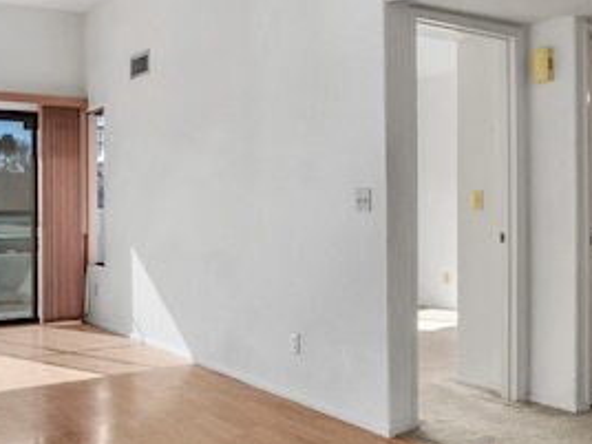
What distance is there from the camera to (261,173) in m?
4.36

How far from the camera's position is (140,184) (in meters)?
5.85

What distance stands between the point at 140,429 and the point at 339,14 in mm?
2410

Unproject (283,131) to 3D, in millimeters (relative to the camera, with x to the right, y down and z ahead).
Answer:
(-89, -534, 4182)

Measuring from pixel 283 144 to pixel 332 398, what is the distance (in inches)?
58.4

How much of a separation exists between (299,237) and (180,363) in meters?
1.63

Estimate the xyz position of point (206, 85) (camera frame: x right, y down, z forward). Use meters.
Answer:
(-0.64, -0.96, 4.91)

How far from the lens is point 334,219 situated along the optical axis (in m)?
3.83

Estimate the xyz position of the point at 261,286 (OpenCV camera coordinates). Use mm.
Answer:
(-230, 402, 4385)

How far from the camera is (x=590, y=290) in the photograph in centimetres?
403

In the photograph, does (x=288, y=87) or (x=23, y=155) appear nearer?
(x=288, y=87)

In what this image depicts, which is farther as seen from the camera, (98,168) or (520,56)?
(98,168)

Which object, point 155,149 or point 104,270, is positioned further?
point 104,270

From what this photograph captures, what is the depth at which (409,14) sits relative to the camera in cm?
359

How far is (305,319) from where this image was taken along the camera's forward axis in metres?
4.05

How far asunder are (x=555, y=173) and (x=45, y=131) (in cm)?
473

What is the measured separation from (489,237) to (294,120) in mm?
1346

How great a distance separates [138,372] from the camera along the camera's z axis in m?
4.77

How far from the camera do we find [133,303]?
19.6ft

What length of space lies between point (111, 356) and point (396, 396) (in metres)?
2.59

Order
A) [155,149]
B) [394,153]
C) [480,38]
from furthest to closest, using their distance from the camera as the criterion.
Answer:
1. [155,149]
2. [480,38]
3. [394,153]

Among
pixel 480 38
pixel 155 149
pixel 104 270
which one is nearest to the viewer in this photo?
pixel 480 38

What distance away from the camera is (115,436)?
3.42 m
